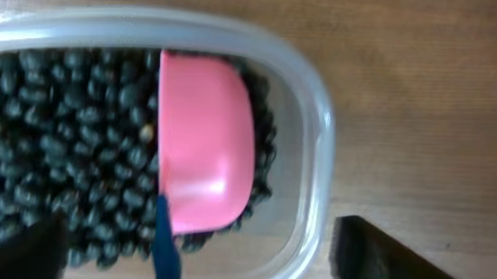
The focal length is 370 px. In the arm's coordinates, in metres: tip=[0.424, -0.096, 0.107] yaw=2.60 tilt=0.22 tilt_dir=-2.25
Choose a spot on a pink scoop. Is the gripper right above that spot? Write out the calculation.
Pink scoop: pixel (205, 111)
Going straight down, the gripper lands at: (203, 178)
Error right in the picture ≈ 0.001 m
Error up in the picture ≈ 0.022 m
Picture right, in the arm's axes = (cos(yaw), sin(yaw)) = (cos(2.60), sin(2.60)) = (-0.857, 0.516)
Picture up, in the arm's axes = (-sin(yaw), cos(yaw)) = (-0.516, -0.857)
Move = error right × picture right + error up × picture up = 0.001 × (-0.857, 0.516) + 0.022 × (-0.516, -0.857) = (-0.012, -0.018) m
New position = tip + move = (0.424, -0.096) + (-0.012, -0.018) = (0.412, -0.114) m
Length of the move = √((-0.012)² + (-0.018)²) = 0.022 m
Lined up (within 0.02 m)? 0.022 ≥ 0.02, so no
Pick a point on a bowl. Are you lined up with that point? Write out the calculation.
Bowl: pixel (248, 266)
Going straight down, the gripper lands at: (203, 178)
Error right in the picture ≈ 0.030 m
Error up in the picture ≈ -0.098 m
Picture right, in the arm's axes = (cos(yaw), sin(yaw)) = (cos(2.60), sin(2.60)) = (-0.857, 0.516)
Picture up, in the arm's axes = (-sin(yaw), cos(yaw)) = (-0.516, -0.857)
Move = error right × picture right + error up × picture up = 0.030 × (-0.857, 0.516) + (-0.098) × (-0.516, -0.857) = (0.025, 0.099) m
New position = tip + move = (0.424, -0.096) + (0.025, 0.099) = (0.449, 0.003) m
Length of the move = √(0.025² + 0.099²) = 0.102 m
Lined up (within 0.02 m)? 0.102 ≥ 0.02, so no
